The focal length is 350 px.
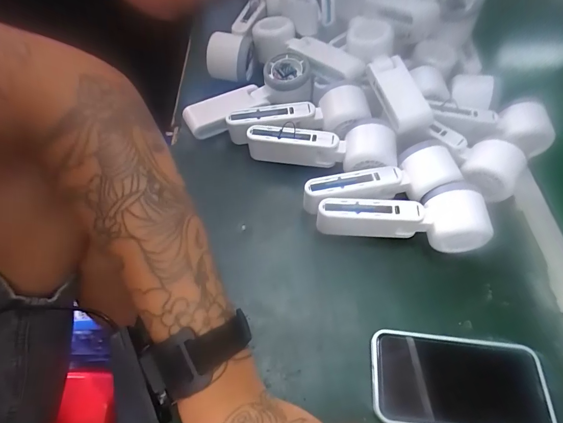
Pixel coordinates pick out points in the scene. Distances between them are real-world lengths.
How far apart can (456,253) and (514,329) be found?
85 millimetres

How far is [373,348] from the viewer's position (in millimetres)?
310

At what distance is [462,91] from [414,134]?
0.311 feet

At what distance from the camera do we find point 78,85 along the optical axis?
0.228 m

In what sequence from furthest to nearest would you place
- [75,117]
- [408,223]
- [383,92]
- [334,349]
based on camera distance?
[383,92]
[408,223]
[334,349]
[75,117]

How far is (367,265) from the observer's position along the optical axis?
0.356 meters

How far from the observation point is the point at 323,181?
36.4 cm

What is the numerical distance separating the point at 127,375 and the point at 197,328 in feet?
0.292

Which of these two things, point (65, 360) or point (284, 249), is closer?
point (284, 249)

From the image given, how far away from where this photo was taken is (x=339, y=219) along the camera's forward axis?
0.349m

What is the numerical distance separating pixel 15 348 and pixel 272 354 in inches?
9.49

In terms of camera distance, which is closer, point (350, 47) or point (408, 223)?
point (408, 223)

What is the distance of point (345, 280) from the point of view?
0.347 m

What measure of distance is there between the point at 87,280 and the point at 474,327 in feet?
1.227

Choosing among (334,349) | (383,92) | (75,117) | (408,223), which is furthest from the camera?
(383,92)

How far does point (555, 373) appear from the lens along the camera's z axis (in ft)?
1.003

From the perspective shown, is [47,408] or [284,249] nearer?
[284,249]

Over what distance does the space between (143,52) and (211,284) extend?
43.8 cm

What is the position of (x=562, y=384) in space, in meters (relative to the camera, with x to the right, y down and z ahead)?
(0.243, 0.149, 0.302)

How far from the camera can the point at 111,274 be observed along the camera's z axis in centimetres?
34.2

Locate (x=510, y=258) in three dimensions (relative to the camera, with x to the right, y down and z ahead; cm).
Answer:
(23.7, 4.9, 36.3)

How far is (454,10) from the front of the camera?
436 millimetres

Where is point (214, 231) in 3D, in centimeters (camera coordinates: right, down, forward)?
(-6.8, 2.1, 35.8)
